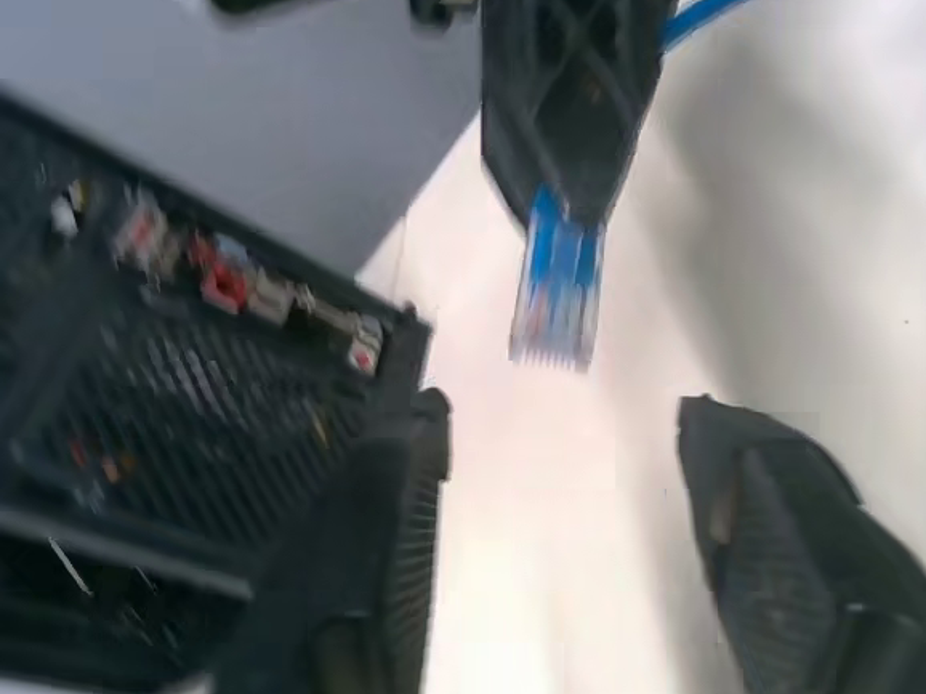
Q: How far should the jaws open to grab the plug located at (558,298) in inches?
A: 0.4
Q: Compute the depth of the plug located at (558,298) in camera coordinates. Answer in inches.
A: 3.3
